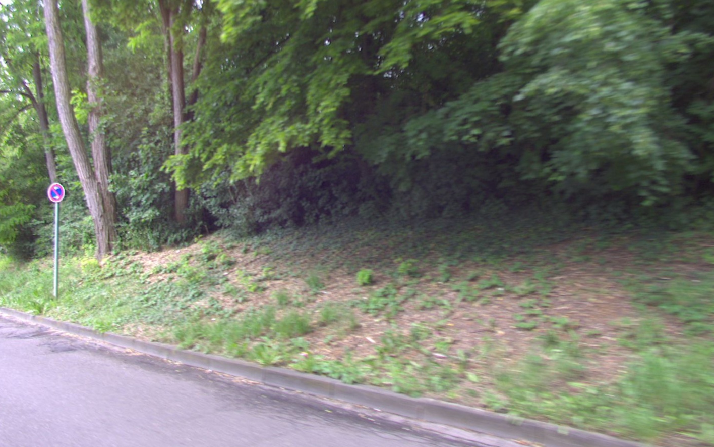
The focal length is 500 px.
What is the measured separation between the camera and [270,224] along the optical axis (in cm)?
1204

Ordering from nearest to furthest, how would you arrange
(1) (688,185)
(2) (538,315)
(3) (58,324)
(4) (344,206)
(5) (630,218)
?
(2) (538,315) < (1) (688,185) < (5) (630,218) < (3) (58,324) < (4) (344,206)

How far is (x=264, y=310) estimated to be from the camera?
7.08 metres

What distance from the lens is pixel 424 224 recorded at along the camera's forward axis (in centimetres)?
936

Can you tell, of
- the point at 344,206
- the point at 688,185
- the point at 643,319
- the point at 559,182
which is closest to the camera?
the point at 643,319

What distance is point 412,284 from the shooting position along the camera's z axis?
7.11 meters

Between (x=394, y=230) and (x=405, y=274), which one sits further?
(x=394, y=230)

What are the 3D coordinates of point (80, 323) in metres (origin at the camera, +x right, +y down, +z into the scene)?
(-5.03, 1.75, 8.64)

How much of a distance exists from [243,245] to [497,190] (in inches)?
218

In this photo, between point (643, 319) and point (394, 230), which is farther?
point (394, 230)

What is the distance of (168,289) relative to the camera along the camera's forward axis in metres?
9.50

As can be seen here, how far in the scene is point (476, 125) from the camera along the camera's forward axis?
5.68m

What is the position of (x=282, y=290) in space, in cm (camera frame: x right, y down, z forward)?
(-115, 100, 763)

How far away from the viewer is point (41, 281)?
12.9 metres

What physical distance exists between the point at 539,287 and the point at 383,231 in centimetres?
393

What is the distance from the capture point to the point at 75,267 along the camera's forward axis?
517 inches

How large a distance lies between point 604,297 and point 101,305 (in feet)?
28.6

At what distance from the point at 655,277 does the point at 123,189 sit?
13.0m

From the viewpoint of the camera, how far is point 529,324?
5519 mm

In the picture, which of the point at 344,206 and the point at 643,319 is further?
the point at 344,206

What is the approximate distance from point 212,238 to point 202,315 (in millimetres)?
5033

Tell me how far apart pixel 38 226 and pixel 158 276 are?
1058 centimetres

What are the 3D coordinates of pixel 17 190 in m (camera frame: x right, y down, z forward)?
(-14.35, -1.39, 20.03)
